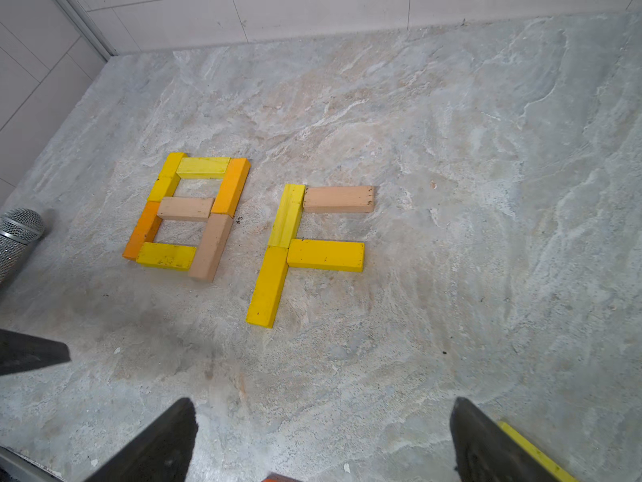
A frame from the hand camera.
(1) From where this photo was taken, how far away is point (261,77)? No need to be exact.
Solution: Around 53 centimeters
(2) From where this photo was taken, how far away is point (43,392)? No need to be exact.
Solution: Around 34 centimeters
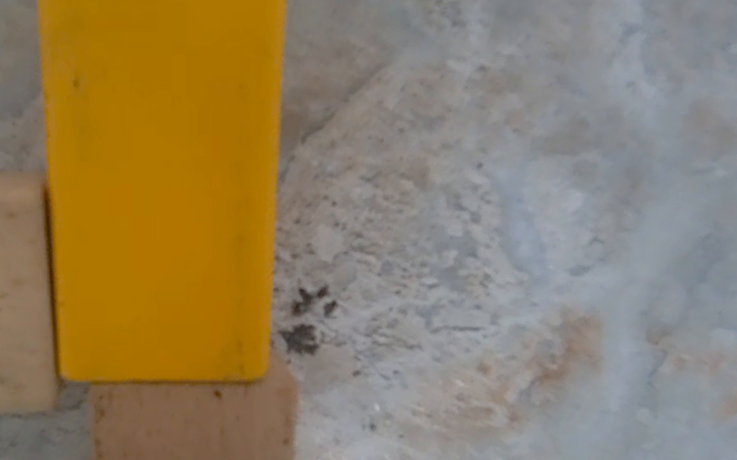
(3) From where this photo was taken, how far away is point (559,29)? No need to be exact.
Solution: Around 10 centimeters
(4) From where this photo was taken, how far away is point (145,235)? No need to be exact.
Solution: Around 7 centimeters
